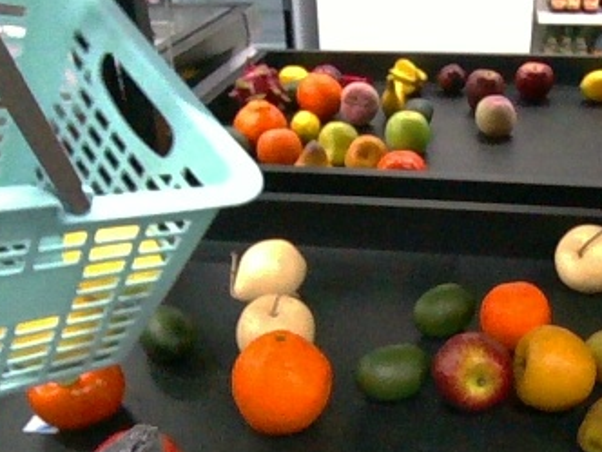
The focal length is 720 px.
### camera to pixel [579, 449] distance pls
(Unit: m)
0.640

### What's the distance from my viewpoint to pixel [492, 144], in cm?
145.2

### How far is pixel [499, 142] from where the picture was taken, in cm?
146.1

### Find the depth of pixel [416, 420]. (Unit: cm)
70.0

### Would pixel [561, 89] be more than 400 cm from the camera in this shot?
No

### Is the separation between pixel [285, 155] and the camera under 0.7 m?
No

